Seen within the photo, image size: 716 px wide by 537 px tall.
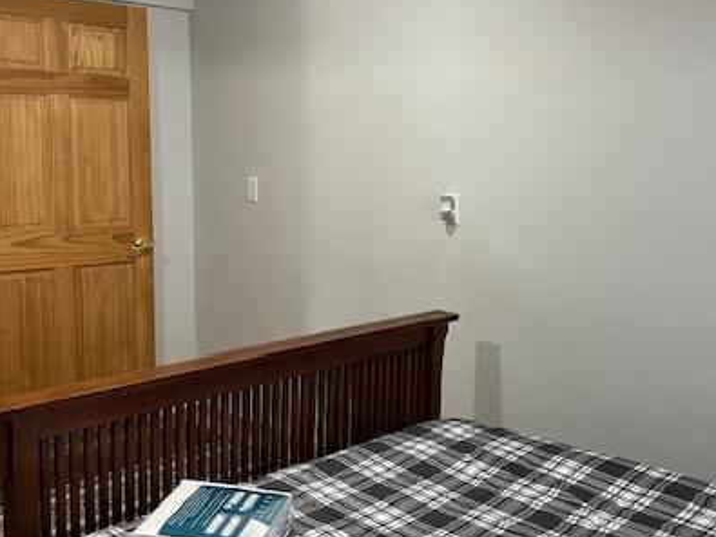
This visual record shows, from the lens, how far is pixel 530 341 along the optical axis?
10.4ft

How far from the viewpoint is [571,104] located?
9.74 ft

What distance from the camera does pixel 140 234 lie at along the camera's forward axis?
428 cm

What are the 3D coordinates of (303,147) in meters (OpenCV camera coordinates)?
(-0.24, -0.52, 3.89)

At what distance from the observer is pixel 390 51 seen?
3.50 m

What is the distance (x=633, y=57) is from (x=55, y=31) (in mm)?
2473

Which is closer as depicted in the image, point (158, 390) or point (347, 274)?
point (158, 390)

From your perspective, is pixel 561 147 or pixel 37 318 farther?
pixel 37 318

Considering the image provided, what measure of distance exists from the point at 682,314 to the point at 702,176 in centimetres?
43

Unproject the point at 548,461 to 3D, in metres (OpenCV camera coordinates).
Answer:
(0.50, 0.50, 2.31)

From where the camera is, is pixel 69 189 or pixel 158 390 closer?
pixel 158 390

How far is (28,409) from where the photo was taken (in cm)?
186

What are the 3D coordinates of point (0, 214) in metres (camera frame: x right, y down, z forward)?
(-1.51, -0.23, 3.81)

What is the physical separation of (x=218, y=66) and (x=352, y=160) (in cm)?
101

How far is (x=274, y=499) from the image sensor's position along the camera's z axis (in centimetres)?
189

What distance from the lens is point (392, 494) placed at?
211 cm

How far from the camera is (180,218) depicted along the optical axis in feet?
14.8

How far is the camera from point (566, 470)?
2243mm

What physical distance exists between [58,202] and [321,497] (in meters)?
2.43

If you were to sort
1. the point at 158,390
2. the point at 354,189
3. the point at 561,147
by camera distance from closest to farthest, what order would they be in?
the point at 158,390 < the point at 561,147 < the point at 354,189

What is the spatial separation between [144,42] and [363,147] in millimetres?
1284

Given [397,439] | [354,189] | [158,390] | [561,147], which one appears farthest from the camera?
[354,189]

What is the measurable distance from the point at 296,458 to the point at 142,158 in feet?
7.40
